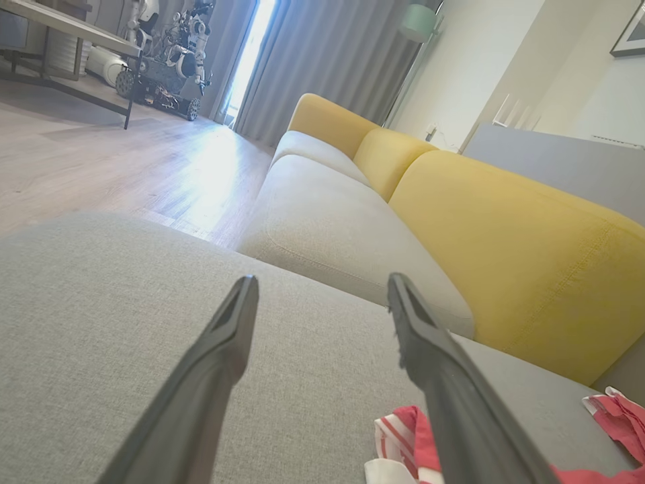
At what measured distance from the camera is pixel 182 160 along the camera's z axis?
1918mm

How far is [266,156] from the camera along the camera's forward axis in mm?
3064

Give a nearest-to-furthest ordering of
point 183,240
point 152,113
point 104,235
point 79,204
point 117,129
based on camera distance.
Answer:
point 104,235 → point 183,240 → point 79,204 → point 117,129 → point 152,113

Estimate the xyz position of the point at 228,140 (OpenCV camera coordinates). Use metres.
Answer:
(-0.836, -0.901, 2.958)

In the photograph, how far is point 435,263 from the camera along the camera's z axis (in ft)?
3.176

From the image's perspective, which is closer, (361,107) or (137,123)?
(137,123)

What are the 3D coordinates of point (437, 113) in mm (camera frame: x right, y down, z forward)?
(824, -916, 2385)

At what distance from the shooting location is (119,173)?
4.606 ft

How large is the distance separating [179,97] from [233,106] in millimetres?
688

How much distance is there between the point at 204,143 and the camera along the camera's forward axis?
97.98 inches

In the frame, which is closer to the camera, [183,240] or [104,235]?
[104,235]

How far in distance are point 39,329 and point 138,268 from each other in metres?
0.116

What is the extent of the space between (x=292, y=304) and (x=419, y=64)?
3542 mm

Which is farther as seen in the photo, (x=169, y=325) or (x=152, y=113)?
(x=152, y=113)

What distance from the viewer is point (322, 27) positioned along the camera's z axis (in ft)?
10.850

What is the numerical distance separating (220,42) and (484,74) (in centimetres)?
256.0

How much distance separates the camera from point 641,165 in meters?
0.895

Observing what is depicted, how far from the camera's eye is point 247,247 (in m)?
0.669

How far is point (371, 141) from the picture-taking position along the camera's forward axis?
250.4cm

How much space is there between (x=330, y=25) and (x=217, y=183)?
95.87 inches

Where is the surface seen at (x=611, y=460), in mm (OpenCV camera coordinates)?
(348, 263, 367)

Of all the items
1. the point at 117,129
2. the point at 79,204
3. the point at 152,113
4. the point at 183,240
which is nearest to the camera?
the point at 183,240

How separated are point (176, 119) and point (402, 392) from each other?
10.087ft
